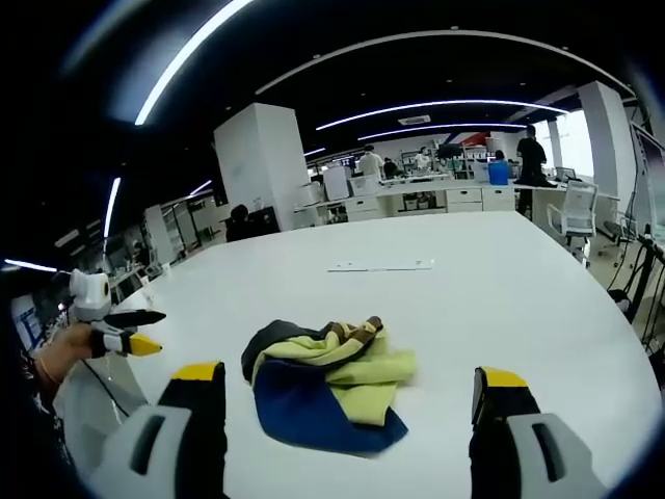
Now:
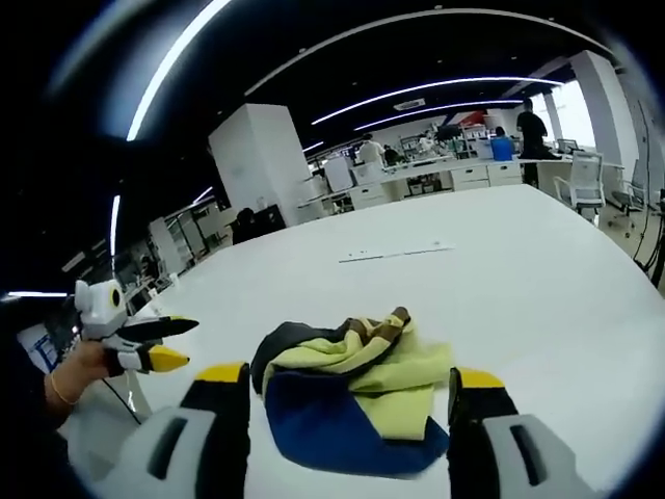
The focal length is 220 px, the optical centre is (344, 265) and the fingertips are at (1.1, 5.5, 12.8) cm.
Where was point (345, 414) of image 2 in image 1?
[321, 400]
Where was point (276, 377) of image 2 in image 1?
[266, 365]
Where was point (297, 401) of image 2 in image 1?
[282, 386]
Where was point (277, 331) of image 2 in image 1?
[269, 327]
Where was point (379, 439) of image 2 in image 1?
[348, 422]
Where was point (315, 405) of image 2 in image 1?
[297, 391]
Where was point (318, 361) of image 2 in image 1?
[302, 354]
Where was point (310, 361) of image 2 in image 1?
[295, 353]
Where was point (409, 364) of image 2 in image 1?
[379, 364]
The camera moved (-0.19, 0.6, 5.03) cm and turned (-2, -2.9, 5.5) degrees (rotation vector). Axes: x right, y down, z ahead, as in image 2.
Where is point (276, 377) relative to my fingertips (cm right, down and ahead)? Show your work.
Match in image 1: (266, 365)
Lens distortion: large, but it has little effect on this depth
With the camera's turn undone = (266, 365) rotated by (2, 2.9, -5.5) degrees = (289, 361)
Shift in y = 361 - 377 = -16 px
Pixels from centre = 361 - 265 = 96 px
Depth = (focal length × move down - pixels from centre × move ahead) / shift = (220 × 0.6 - 96 × 5.03) / (-16) = (132 - 482.88) / (-16) = -350.88 / (-16) = 21.9 cm
Right of the camera ≈ -7.7 cm
Down from the camera ≈ 12.9 cm
Offset = (right, down, depth) - fingertips = (-7.7, 12.9, 21.9) - (1.1, 5.5, 12.8) = (-8.8, 7.4, 9.1) cm
Between the fingers? no
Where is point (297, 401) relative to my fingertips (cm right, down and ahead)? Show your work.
Match in image 1: (282, 386)
Lens distortion: large, but it has little effect on this depth
With the camera's turn undone = (282, 386) rotated by (2, 2.9, -5.5) degrees = (306, 380)
Shift in y = 380 - 401 = -21 px
Pixels from centre = 380 - 265 = 115 px
Depth = (focal length × move down - pixels from centre × move ahead) / shift = (220 × 0.6 - 115 × 5.03) / (-21) = (132 - 578.45) / (-21) = -446.45 / (-21) = 21.3 cm
Right of the camera ≈ -5.3 cm
Down from the camera ≈ 15.7 cm
Offset = (right, down, depth) - fingertips = (-5.3, 15.7, 21.3) - (1.1, 5.5, 12.8) = (-6.4, 10.2, 8.5) cm
Between the fingers? no
